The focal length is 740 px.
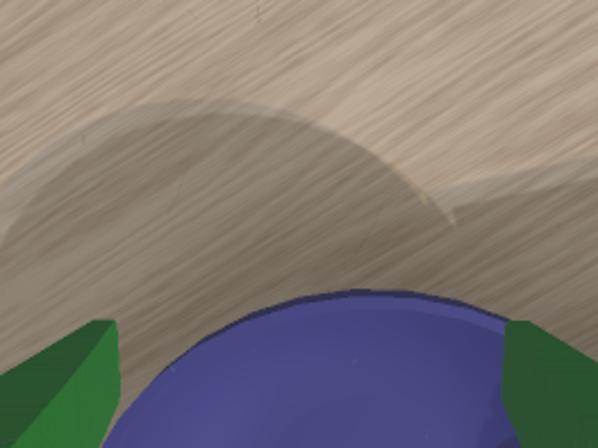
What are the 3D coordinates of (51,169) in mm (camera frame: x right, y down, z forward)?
(-71, -16, 213)

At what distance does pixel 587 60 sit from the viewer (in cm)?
19.9

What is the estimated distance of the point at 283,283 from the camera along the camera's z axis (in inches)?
8.66

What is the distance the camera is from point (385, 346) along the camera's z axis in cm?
21.6

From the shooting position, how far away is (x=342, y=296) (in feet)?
0.576

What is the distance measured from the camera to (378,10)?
0.198 m

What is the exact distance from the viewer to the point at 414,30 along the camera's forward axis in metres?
0.199

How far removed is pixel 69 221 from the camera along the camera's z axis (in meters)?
0.217

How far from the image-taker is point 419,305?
0.174 meters

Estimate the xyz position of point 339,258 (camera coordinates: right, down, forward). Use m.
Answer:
(0.012, 0.010, 0.217)

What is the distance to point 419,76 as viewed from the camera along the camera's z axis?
0.664 ft

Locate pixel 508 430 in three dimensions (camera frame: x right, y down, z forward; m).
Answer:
(0.062, 0.060, 0.222)
